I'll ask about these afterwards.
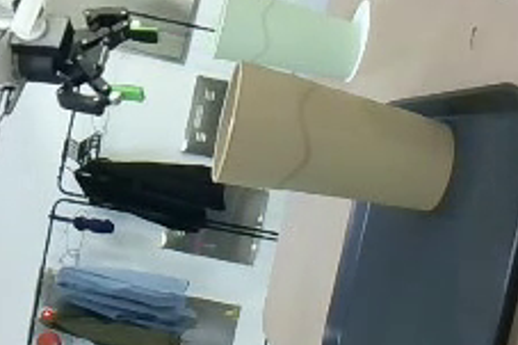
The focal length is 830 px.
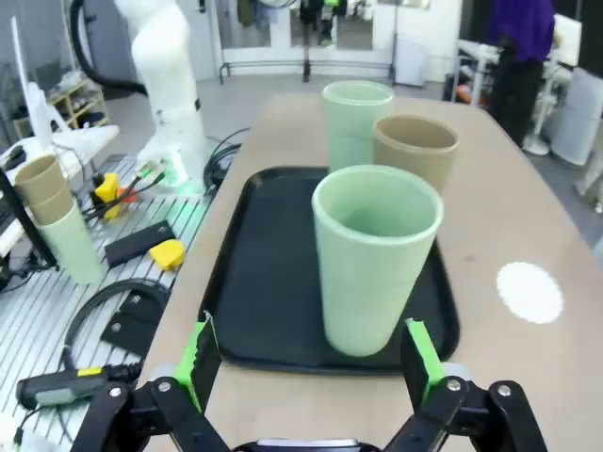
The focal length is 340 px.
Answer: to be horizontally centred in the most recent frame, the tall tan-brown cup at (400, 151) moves left.
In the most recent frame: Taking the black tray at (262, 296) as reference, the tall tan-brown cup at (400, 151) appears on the right side in the photo.
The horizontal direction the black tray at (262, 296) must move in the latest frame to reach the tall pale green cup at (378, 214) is right.
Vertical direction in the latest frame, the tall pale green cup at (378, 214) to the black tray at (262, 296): down.
